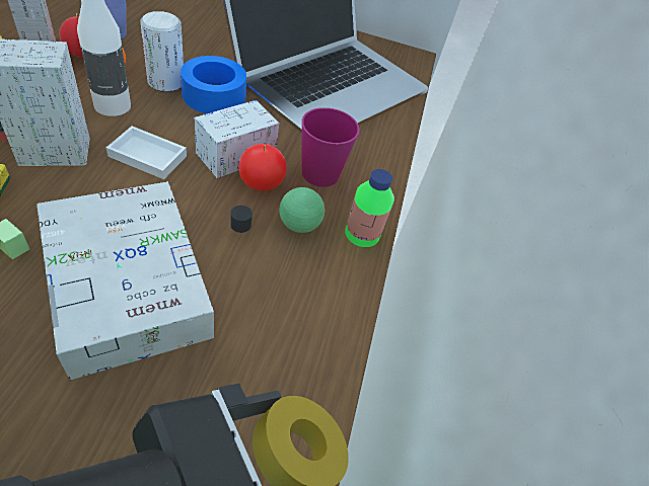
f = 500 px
Prompt: Along the viewing direction, how far away is the box at pixel (x=232, y=135), in inches? Roughly is fine. Answer in a sentence.
Response: The box at pixel (x=232, y=135) has a depth from the camera of 30 in.

Prompt: What distance is the bottle at pixel (x=370, y=210) from the camera at, in inches? Roughly is fine. Answer in a sentence.
Response: The camera depth at the bottle at pixel (x=370, y=210) is 27 in.

Prompt: Please compute the straight-line distance between the box at pixel (x=232, y=135) and the cap at pixel (x=240, y=219). Give it in inches. Roughly is fine. Reply in plain English.
Response: Straight-line distance, the box at pixel (x=232, y=135) to the cap at pixel (x=240, y=219): 5 in.

Prompt: If you measured straight from the surface at (x=186, y=52) to the bottle at pixel (x=370, y=210) with a ruler, what would you get, in inches? Roughly is fine. Answer in a sentence.
Response: distance from the surface at (x=186, y=52) to the bottle at pixel (x=370, y=210) is roughly 23 in

Prompt: How far from the camera would you say the cap at pixel (x=240, y=219) is, in inches? Roughly is fine. Answer in a sentence.
Response: From where the picture was taken, the cap at pixel (x=240, y=219) is about 28 in away.

Prompt: Using depth, how far is the surface at (x=238, y=219) from the surface at (x=489, y=25), in inches? Roughly is fine. Answer in a sentence.
Response: The segment joining the surface at (x=238, y=219) and the surface at (x=489, y=25) has a length of 30 in.

Prompt: I need to know: is the surface at (x=238, y=219) over 20 in from the camera?
Response: Yep

